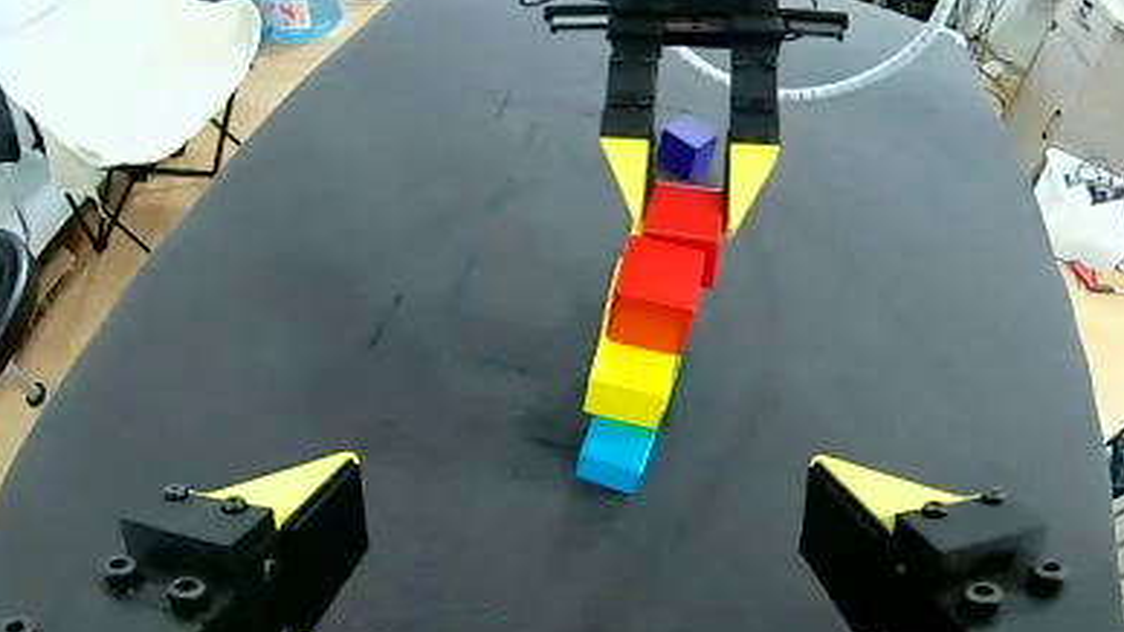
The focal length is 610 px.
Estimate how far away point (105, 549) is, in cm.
21.4
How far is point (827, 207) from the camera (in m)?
0.436
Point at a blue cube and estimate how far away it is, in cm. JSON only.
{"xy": [615, 453], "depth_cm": 26.4}
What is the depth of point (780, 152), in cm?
47.5
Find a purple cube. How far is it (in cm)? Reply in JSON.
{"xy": [685, 149], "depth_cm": 42.3}
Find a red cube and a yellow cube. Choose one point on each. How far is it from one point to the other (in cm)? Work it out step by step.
Red cube: pixel (685, 215), depth ≈ 24.3 cm
Yellow cube: pixel (632, 381), depth ≈ 22.5 cm
Difference in the image plane ≈ 6.7 cm
Depth difference = 24.3 − 22.5 = 1.8 cm
Distance = √(difference in the image plane² + depth difference²) = √(6.7² + 1.8²) = 6.9 cm
